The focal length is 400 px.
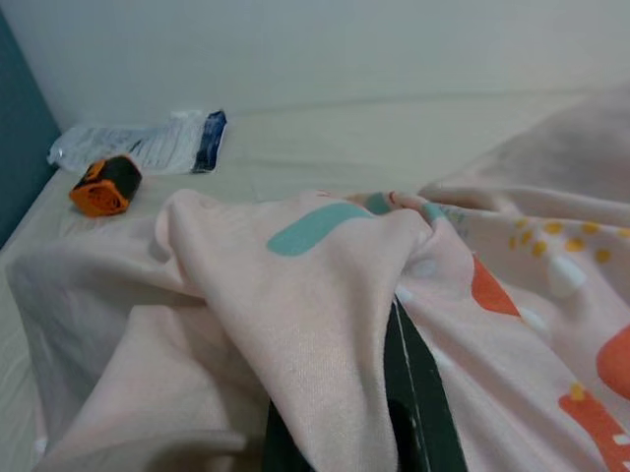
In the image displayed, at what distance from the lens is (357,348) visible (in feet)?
0.235

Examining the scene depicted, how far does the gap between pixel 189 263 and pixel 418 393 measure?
0.223ft

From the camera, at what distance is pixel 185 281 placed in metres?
0.107

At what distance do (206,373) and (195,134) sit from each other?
29.76 inches

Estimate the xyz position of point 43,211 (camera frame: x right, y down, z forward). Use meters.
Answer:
(-0.439, -0.037, 0.636)

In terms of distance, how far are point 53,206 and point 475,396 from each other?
731 mm

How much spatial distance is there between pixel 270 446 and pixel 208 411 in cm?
3.2

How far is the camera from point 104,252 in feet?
0.446

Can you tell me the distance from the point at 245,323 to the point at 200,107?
2.749 feet

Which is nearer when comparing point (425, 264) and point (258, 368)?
point (258, 368)

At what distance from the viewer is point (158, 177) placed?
703 mm

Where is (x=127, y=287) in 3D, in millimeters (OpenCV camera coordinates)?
(-60, 16, 126)

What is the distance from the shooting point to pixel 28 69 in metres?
0.730

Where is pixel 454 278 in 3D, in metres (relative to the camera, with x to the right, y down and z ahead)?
(0.040, 0.013, 0.120)

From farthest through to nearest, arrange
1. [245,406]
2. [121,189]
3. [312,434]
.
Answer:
[121,189] → [245,406] → [312,434]

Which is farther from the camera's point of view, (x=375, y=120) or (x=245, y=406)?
(x=375, y=120)

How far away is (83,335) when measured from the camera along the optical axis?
144 millimetres

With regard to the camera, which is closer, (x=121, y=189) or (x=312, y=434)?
(x=312, y=434)

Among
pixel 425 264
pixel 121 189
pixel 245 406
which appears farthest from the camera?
pixel 121 189

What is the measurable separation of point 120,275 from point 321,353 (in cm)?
8.5

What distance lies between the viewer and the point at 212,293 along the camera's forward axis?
92mm

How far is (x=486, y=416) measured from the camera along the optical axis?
0.089 metres

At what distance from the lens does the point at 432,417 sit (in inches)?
2.54
